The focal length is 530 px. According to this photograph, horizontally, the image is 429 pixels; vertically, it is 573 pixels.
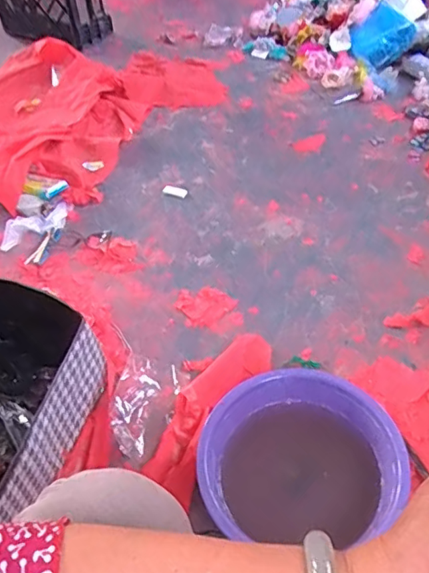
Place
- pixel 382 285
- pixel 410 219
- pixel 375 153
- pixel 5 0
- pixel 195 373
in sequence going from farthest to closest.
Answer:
1. pixel 5 0
2. pixel 375 153
3. pixel 410 219
4. pixel 382 285
5. pixel 195 373

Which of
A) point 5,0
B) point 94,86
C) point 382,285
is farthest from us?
point 5,0

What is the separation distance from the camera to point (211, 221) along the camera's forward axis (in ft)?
4.16

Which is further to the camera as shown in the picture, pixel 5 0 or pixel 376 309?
pixel 5 0

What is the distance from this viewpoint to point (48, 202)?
1284 mm

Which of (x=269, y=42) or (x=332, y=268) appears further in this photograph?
(x=269, y=42)

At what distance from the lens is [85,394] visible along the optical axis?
2.879 ft

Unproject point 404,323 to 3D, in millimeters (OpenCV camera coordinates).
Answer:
(373, 73, 1023)

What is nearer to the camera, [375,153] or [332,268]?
[332,268]

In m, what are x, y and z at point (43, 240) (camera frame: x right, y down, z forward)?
(-0.403, -0.108, 1.249)

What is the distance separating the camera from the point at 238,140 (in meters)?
1.50

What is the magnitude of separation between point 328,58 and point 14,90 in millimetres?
1018

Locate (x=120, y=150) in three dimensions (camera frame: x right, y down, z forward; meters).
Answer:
(-0.255, -0.369, 1.449)

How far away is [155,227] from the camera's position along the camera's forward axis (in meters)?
1.26

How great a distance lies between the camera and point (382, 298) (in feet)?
3.49

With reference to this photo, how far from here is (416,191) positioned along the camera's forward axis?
1.31 m

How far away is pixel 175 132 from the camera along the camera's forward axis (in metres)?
1.54

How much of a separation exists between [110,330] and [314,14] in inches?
55.73

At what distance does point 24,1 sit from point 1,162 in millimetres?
919

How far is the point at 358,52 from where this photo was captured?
1685mm

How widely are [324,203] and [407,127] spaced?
42.6 cm

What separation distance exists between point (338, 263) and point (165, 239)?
0.39 m

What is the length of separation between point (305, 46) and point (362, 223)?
2.741 feet
